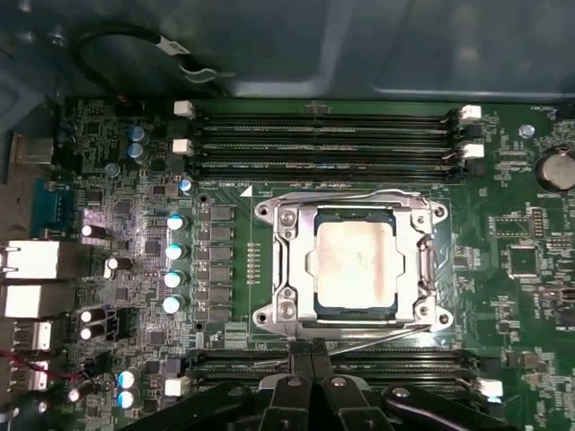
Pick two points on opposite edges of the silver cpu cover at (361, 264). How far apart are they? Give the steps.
Actual span ~ 8.2 cm
Edge pixels: (273, 267), (434, 262)
Apparent span = sqrt((434 - 273)**2 + (267 - 262)**2) = 161 px
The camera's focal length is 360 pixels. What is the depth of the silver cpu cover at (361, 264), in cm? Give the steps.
Depth = focal length * actual span / apparent span = 360 * 8.2 / 161 = 18.3 cm
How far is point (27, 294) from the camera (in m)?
0.15
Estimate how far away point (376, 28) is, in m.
0.14
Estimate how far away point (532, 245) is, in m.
0.19
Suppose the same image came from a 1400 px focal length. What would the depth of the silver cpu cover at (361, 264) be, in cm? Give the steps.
Depth = focal length * actual span / apparent span = 1400 * 8.2 / 161 = 71.3 cm
